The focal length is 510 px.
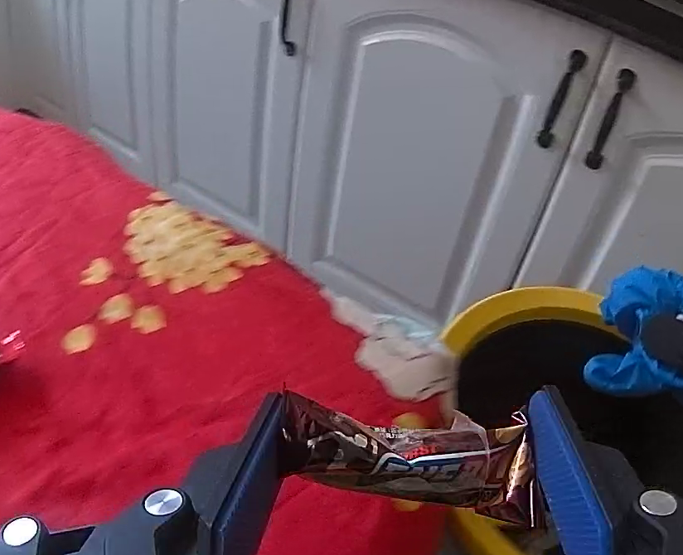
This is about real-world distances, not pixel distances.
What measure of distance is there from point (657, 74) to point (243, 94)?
0.633 meters

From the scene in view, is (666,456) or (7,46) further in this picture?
(7,46)

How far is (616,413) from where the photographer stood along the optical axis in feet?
1.356

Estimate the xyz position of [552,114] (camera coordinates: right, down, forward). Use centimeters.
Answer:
(23.1, -18.4, 51.5)

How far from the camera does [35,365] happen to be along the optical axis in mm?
227

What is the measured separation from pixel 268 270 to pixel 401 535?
15.8 centimetres

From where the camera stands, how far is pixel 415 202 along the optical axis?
723 mm

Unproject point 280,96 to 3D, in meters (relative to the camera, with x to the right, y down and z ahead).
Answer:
(-0.101, -0.284, 0.769)

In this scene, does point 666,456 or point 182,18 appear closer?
point 666,456

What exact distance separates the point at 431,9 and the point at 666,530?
2.033 ft

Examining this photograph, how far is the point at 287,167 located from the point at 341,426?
2.490 ft

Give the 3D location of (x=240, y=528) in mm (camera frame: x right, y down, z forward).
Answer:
(-18, 43, 79)

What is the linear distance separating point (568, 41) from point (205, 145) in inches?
27.16

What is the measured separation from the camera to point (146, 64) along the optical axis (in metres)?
0.933

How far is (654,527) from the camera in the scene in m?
0.060

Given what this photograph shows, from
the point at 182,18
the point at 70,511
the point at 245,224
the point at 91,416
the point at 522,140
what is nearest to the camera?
the point at 70,511

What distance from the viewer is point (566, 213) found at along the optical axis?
59.0cm

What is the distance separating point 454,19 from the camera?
545mm

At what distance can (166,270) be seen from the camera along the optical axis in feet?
0.914

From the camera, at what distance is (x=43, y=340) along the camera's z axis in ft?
0.782

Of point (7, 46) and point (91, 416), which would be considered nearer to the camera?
point (91, 416)

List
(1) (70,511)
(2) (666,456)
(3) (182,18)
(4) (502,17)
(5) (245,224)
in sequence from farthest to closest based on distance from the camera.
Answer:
1. (5) (245,224)
2. (3) (182,18)
3. (4) (502,17)
4. (2) (666,456)
5. (1) (70,511)

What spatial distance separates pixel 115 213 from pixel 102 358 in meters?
0.107
